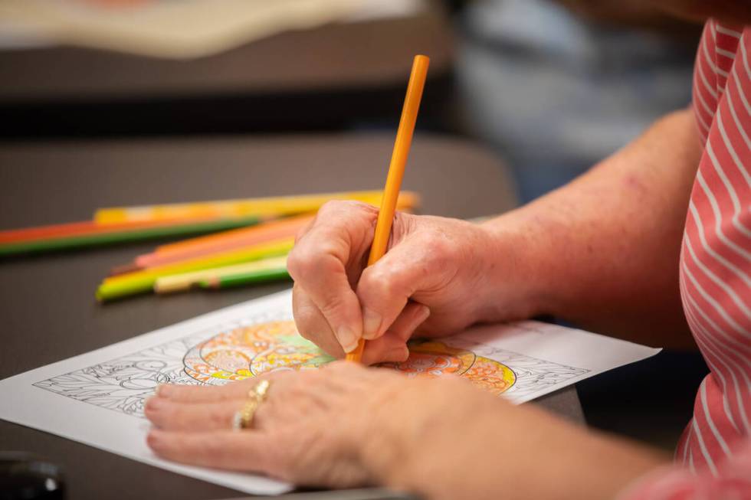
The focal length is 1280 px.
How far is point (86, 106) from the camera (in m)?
1.038
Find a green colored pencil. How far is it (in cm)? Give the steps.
Location: (245, 279)
Opposite edges: (198, 285), (288, 272)
Size in pixels = sqrt((288 - 198)^2 + (285 - 272)^2) = 91 px
Physical size: about 5.0 cm
Distance = focal length * physical size / size in pixels = 1280 * 5.0 / 91 = 70.3 cm
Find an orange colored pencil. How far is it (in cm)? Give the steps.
Location: (397, 170)
Opposite edges: (353, 361), (422, 57)
Size in pixels = sqrt((422 - 353)^2 + (361 - 57)^2) = 312 px
Physical size: about 14.8 cm
Distance = focal length * physical size / size in pixels = 1280 * 14.8 / 312 = 60.7 cm
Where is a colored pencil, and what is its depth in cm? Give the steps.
Location: (231, 207)
Opposite edges: (96, 216), (378, 197)
Size in pixels = sqrt((378 - 96)^2 + (216 - 197)^2) = 283 px
Physical size: about 17.5 cm
Distance = focal length * physical size / size in pixels = 1280 * 17.5 / 283 = 79.2 cm
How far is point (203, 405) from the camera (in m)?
0.536
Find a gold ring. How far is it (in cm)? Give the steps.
Location: (250, 406)
Opposite edges: (236, 429), (267, 380)
Size in pixels = sqrt((267 - 236)^2 + (429 - 380)^2) = 58 px
Physical size: about 2.4 cm
Distance = focal length * physical size / size in pixels = 1280 * 2.4 / 58 = 53.0 cm
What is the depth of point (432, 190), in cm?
82.8
